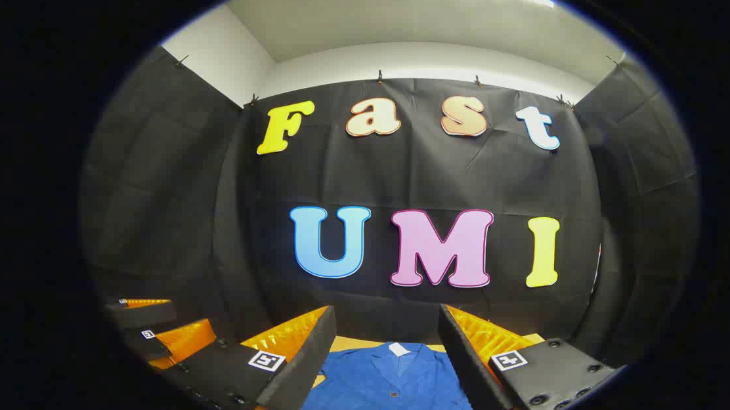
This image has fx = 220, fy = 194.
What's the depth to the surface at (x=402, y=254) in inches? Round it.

roughly 29 inches

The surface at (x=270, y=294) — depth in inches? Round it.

roughly 32 inches

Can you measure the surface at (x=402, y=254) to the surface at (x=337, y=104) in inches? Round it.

roughly 33 inches

